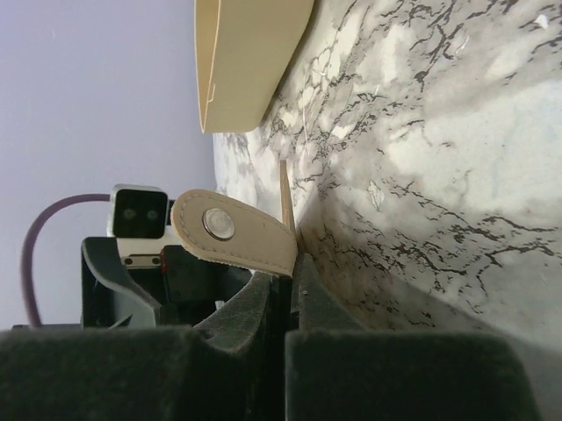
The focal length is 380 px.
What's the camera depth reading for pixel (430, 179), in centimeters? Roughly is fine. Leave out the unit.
10
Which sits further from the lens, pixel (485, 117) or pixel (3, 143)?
pixel (3, 143)
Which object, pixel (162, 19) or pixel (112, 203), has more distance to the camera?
pixel (162, 19)
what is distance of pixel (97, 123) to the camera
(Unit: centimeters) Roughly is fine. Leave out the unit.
71
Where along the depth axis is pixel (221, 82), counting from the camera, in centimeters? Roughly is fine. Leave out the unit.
21
